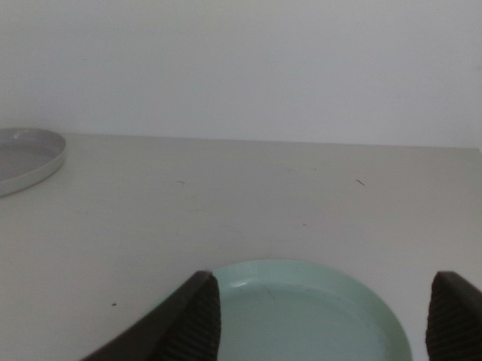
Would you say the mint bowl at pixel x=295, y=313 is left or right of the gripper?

Left

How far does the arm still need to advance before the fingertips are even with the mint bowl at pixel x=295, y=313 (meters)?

0.186 m

